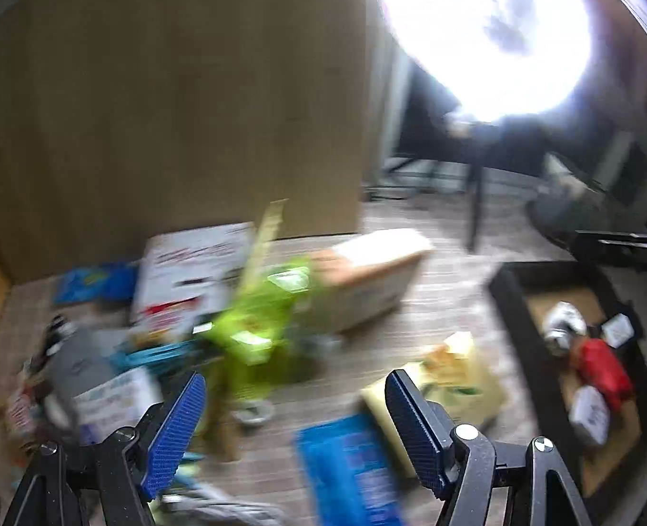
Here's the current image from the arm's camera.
Q: How far is the point at (462, 226) from where the picture was taken?
A: About 42.5 cm.
Q: How far is the point at (409, 331) from where the picture was taken?
A: About 29.2 cm.
Q: How far is the point at (257, 181) from where the picture was taken?
A: About 30.6 cm.
Q: How far is the point at (467, 251) from where the picture was taken?
A: About 38.6 cm.
Q: How far is the point at (412, 443) from where the picture was taken?
A: About 8.0 cm.
